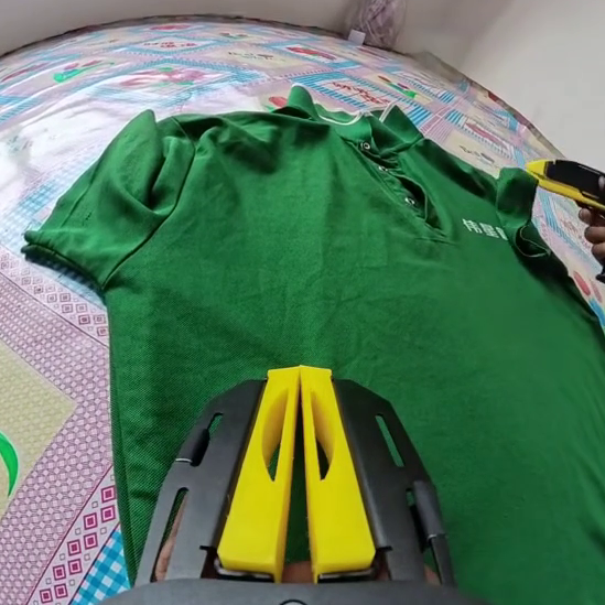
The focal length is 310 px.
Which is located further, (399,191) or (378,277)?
(399,191)

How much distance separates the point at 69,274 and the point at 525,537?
19.84 inches

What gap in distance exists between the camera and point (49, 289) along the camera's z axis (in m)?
0.23

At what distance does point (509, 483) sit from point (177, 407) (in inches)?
11.86

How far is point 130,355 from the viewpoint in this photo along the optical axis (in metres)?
0.20

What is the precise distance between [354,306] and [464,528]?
21.9 cm

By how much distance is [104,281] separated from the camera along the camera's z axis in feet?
0.76

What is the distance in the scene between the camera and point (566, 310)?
0.41 m

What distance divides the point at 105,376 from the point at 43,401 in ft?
0.18

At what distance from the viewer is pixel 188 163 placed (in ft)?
1.09

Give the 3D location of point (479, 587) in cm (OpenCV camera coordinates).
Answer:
(15.5, 22.9, 15.5)

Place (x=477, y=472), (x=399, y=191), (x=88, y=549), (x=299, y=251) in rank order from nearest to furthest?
(x=88, y=549) < (x=477, y=472) < (x=299, y=251) < (x=399, y=191)

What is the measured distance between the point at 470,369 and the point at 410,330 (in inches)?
2.96

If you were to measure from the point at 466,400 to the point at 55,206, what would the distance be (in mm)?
485

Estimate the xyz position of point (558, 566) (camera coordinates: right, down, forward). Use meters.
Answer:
(0.282, 0.259, 0.172)

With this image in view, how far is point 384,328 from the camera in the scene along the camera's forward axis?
0.28 m

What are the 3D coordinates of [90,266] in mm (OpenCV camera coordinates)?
(-183, -41, 237)

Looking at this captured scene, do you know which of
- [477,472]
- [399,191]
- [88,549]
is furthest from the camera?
[399,191]

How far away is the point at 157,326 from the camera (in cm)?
22.0

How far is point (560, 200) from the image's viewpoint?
833 millimetres

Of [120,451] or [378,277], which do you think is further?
[378,277]

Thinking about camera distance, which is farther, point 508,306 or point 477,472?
point 508,306

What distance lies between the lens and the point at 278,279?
0.28 metres
